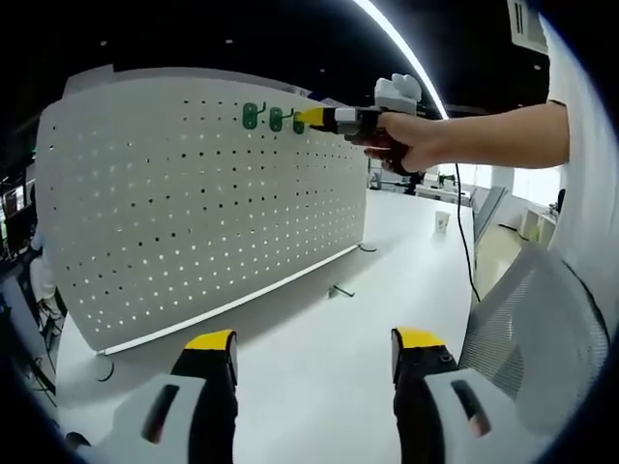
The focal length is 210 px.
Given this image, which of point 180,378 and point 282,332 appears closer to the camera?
point 180,378

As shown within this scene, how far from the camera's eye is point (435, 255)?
54.2 cm

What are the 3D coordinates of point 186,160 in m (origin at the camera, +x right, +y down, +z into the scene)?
(-0.167, -0.100, 0.220)

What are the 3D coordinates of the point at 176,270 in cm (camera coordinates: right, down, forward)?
(-19.5, 4.8, 24.4)

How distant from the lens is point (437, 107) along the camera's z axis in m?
3.163

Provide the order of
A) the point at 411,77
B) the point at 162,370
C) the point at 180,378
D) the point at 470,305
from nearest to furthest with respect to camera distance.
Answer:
1. the point at 180,378
2. the point at 162,370
3. the point at 411,77
4. the point at 470,305

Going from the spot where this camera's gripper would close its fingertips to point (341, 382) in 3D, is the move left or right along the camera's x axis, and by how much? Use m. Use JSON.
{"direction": "right", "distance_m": 0.038}

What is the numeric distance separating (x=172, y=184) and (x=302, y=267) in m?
0.312

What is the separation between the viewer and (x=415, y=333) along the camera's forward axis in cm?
9.2

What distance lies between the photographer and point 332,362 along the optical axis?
234 millimetres

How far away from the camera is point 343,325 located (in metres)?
0.303

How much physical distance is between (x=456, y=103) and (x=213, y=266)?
211.46 inches

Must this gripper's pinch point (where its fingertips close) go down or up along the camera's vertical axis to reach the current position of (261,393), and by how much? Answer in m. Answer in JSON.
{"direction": "down", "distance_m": 0.133}

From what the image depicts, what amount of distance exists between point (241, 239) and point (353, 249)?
359 millimetres

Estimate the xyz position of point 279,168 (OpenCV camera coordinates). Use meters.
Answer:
(-0.058, -0.117, 0.336)

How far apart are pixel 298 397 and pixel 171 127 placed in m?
0.364

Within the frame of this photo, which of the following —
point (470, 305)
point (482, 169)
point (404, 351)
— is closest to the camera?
point (404, 351)

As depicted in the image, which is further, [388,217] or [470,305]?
[388,217]

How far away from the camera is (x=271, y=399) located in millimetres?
175

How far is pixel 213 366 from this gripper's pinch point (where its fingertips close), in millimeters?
70

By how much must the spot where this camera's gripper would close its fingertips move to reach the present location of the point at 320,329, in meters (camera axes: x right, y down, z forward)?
(0.015, 0.093, 0.170)

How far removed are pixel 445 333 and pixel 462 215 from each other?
1.242 m

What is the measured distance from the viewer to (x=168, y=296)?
0.239 meters

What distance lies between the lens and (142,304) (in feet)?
0.676

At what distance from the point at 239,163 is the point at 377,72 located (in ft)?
12.639

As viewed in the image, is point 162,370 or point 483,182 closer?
point 162,370

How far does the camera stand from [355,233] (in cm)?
58.4
